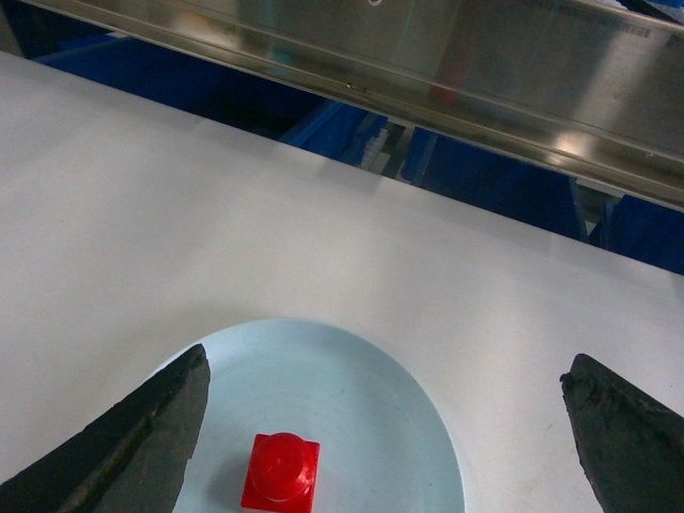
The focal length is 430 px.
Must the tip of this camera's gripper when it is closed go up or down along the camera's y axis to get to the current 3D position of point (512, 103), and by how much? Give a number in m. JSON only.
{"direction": "up", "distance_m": 0.137}

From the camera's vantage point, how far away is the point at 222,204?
353 millimetres

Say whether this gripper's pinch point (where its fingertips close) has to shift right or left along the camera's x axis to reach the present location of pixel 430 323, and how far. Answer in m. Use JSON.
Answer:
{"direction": "right", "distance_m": 0.049}

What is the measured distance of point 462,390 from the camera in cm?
27.9

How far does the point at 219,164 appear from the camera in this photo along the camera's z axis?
0.39m

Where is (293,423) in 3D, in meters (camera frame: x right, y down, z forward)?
(-0.033, 0.092, 0.247)

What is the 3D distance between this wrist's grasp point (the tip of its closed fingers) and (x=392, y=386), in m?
0.17

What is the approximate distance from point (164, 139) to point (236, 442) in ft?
0.95

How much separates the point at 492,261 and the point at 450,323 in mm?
81

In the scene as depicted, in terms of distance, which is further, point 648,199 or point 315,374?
point 648,199

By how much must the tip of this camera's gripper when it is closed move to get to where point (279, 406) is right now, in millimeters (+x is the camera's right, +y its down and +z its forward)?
(-51, 60, 150)

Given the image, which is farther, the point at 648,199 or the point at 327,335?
the point at 648,199

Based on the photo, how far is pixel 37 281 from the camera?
0.28 meters

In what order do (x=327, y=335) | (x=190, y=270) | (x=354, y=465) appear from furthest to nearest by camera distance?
(x=190, y=270), (x=327, y=335), (x=354, y=465)

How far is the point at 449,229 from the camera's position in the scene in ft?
1.23

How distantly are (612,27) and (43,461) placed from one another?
32.6 centimetres

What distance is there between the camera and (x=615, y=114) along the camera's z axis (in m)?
0.29

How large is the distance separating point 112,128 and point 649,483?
17.77 inches

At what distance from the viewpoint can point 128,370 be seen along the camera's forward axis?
255 mm

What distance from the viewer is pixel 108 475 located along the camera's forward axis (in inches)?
2.50

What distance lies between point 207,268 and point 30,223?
0.14m

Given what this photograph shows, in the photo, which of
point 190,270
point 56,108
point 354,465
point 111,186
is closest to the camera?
point 354,465

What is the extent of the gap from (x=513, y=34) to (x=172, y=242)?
0.902 ft

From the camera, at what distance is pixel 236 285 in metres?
0.30

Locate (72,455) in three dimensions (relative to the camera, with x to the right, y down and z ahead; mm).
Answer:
(-42, 29, 65)

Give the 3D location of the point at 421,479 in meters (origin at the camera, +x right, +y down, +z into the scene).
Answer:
(0.039, 0.118, 0.235)

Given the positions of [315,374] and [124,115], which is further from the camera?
[124,115]
